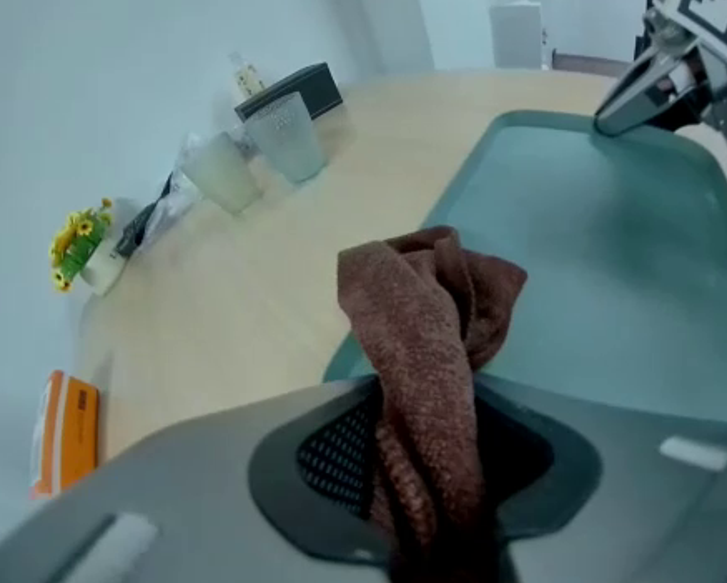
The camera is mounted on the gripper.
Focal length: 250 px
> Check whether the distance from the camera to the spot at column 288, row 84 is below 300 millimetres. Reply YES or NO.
NO
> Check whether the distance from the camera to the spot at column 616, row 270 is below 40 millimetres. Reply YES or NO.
NO
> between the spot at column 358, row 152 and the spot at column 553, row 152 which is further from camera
the spot at column 358, row 152
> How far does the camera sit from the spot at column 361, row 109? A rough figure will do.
403 millimetres
